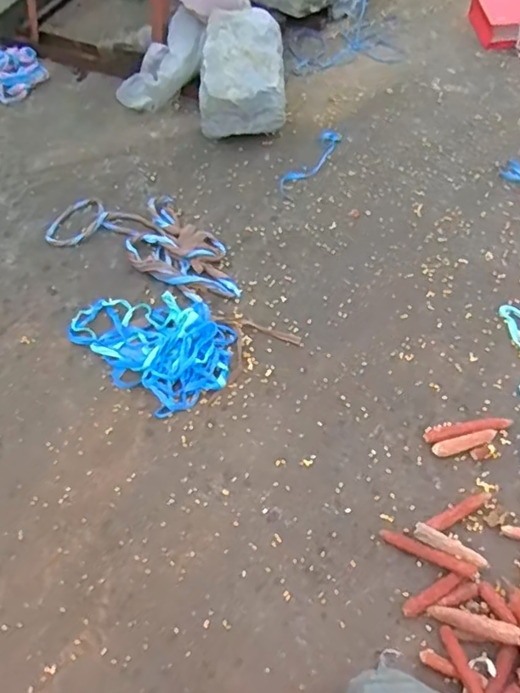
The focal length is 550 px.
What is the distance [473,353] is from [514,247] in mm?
429

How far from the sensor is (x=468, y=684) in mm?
1077

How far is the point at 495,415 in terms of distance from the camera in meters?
1.415

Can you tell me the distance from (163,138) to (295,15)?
2.865ft

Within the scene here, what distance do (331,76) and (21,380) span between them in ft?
5.651

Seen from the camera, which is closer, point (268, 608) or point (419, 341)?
point (268, 608)

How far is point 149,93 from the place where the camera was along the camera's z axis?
7.382 ft

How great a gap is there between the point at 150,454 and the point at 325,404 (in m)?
0.475

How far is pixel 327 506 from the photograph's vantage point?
1.316 m

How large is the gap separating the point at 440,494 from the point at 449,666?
1.166 ft

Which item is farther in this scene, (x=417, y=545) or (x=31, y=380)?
(x=31, y=380)

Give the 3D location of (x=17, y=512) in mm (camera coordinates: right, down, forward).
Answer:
(-608, 417, 1391)

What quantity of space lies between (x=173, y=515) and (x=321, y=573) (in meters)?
0.378

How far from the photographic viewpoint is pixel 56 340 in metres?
1.657

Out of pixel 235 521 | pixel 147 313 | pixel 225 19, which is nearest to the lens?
pixel 235 521

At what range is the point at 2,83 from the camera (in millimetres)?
2438

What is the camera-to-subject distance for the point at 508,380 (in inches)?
57.80

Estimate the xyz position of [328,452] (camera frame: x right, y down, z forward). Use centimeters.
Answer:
(17.1, 26.5, 138.9)

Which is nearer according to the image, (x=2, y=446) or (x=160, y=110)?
(x=2, y=446)

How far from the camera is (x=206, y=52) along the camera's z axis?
206.5 centimetres

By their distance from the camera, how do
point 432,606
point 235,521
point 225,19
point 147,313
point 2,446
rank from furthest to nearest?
point 225,19 > point 147,313 > point 2,446 > point 235,521 > point 432,606

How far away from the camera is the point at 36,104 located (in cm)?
254.2

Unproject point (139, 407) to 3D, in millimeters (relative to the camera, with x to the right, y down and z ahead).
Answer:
(-332, 168, 1531)
